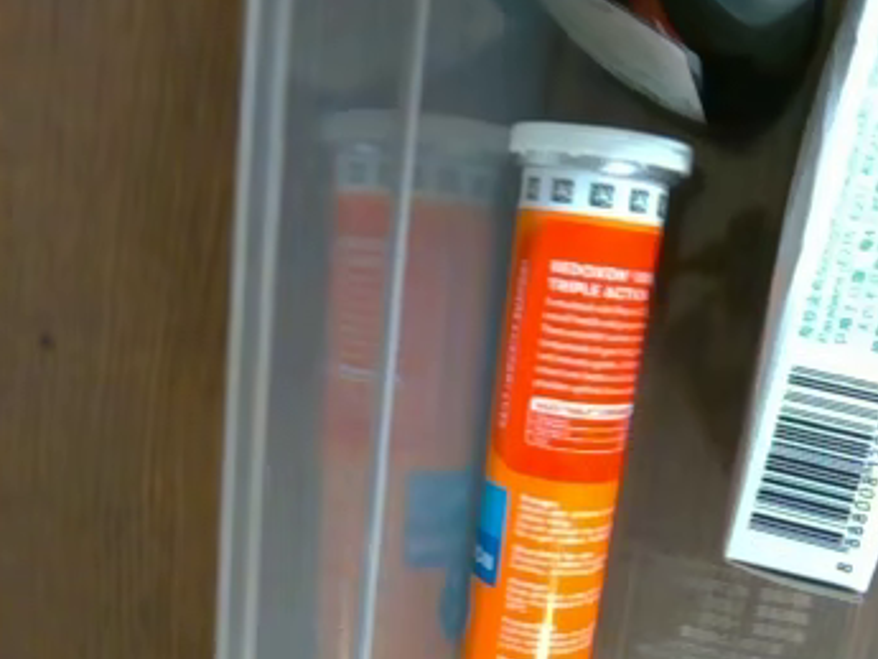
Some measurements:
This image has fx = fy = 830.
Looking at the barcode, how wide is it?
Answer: 0.015 metres
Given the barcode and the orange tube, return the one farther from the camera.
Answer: The orange tube
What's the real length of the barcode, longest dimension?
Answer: 0.025 metres
